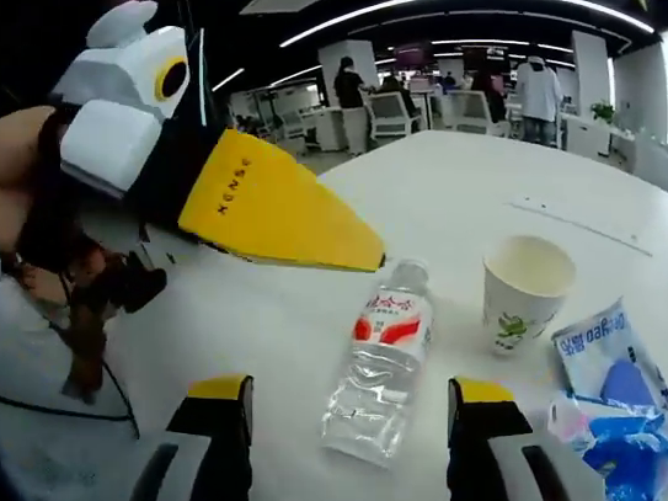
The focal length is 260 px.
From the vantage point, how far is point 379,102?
2477 millimetres

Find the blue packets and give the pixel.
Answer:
[616,410]

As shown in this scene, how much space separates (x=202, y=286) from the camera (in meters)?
0.34

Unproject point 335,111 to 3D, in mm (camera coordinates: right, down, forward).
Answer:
(-4, -2161, 3621)

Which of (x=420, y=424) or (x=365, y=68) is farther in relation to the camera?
(x=365, y=68)

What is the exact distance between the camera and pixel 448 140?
0.75 m

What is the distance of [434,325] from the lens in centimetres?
21.1

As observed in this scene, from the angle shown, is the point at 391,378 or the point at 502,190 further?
the point at 502,190

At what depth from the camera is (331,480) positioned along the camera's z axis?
121 millimetres

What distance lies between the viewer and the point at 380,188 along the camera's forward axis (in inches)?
19.32

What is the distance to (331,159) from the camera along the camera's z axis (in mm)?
3657

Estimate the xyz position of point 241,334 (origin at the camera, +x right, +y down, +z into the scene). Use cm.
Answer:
(-9.8, 8.7, 25.2)

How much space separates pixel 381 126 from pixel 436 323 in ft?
9.39

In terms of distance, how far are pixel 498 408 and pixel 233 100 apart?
6.21 metres

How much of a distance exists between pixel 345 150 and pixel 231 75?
337.5 centimetres

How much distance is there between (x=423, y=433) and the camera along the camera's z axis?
0.14 meters

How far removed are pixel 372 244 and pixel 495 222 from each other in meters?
0.34

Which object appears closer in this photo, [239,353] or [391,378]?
[391,378]
